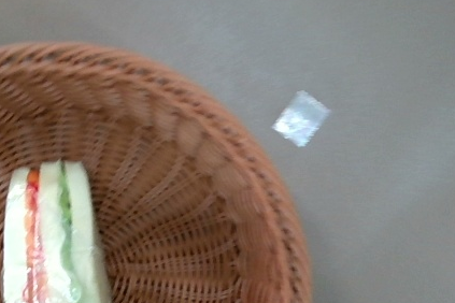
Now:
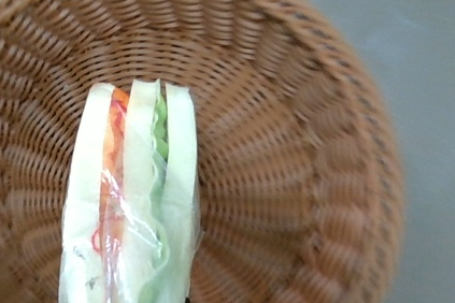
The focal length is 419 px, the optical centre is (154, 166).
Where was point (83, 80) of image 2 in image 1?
[9, 159]
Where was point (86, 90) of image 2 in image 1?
[11, 172]
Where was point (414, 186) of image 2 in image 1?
[326, 251]
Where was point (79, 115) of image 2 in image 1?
[5, 196]
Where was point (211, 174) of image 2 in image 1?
[138, 248]
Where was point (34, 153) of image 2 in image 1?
out of view
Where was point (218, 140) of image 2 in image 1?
[144, 216]
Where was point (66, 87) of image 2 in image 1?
out of view
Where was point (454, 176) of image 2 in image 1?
[359, 242]
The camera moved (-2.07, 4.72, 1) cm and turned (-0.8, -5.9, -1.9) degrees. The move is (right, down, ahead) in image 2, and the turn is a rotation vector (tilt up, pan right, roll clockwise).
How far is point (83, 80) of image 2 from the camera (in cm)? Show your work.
Match in image 1: (9, 159)
Lens distortion: small
Corrected for the turn = (9, 159) rotated by (0.8, 5.9, 1.9) degrees = (56, 149)
Parallax in y = 149 - 80 = 69 px
Pixels from centre = 149 - 166 = -17 px
Depth = (focal length * move down - pixels from centre * move ahead) / parallax = (419 * 4.72 - (-17) * 1) / 69 = (1977.68 - (-17)) / 69 = 1994.68 / 69 = 28.9 cm
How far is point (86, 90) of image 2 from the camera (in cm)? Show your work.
Match in image 1: (11, 172)
Lens distortion: small
Corrected for the turn = (11, 172) rotated by (0.8, 5.9, 1.9) degrees = (58, 162)
Parallax in y = 162 - 90 = 72 px
Pixels from centre = 162 - 166 = -4 px
Depth = (focal length * move down - pixels from centre * move ahead) / parallax = (419 * 4.72 - (-4) * 1) / 72 = (1977.68 - (-4)) / 72 = 1981.68 / 72 = 27.5 cm
